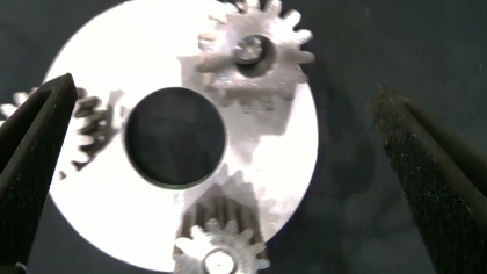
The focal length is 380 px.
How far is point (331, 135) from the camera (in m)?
0.189
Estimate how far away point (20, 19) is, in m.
0.191
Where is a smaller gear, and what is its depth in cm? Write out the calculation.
Position in the image: (220, 259)
Opposite edges: (177, 247), (265, 252)
Size in pixels = √((265 − 177)² + (252 − 247)²) = 88 px
True size ≈ 3.8 cm
Depth = focal length × true size ÷ size in pixels = 380 × 3.8 ÷ 88 = 16.4 cm
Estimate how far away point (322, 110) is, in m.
0.188
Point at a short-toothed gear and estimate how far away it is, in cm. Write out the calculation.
Position in the image: (252, 56)
Opposite edges: (202, 52), (314, 56)
Size in pixels = √((314 − 202)² + (56 − 52)²) = 112 px
True size ≈ 4.2 cm
Depth = focal length × true size ÷ size in pixels = 380 × 4.2 ÷ 112 = 14.2 cm
